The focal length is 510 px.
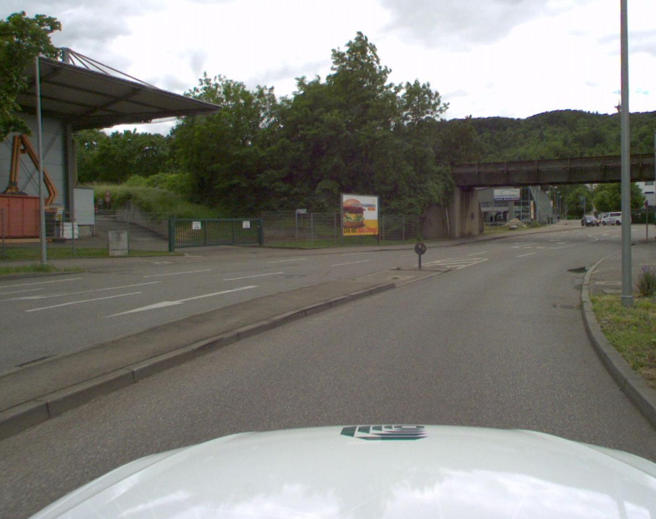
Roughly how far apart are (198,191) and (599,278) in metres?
43.8

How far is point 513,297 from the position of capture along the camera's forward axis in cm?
1117

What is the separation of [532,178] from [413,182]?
947cm

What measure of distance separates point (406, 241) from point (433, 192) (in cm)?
543

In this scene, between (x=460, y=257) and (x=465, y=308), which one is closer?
(x=465, y=308)

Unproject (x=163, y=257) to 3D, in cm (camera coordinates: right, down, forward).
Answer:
(-738, -14, 2437)

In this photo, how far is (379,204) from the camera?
114ft

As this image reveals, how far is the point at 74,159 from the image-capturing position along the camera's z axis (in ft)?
135

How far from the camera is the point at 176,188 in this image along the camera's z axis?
54357 mm

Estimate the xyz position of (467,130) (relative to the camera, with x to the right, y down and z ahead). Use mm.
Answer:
(14322, -12882, 50057)

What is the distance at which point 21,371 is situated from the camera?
543cm

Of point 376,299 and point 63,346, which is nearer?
point 63,346

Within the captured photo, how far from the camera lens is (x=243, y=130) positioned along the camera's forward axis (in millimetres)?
40931

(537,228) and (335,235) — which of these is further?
(537,228)

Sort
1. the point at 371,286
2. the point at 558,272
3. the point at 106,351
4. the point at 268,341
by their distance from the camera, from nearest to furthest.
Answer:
the point at 106,351 < the point at 268,341 < the point at 371,286 < the point at 558,272

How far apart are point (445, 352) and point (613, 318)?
126 inches

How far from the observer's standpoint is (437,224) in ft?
135

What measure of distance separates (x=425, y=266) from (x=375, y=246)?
15248 mm

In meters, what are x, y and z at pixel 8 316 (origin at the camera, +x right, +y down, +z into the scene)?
(-5.50, 0.96, 9.61)

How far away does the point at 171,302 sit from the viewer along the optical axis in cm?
1090

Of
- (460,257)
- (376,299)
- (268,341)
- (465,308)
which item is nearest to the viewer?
(268,341)

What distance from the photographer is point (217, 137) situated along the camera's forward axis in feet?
141

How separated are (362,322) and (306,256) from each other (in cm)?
1733
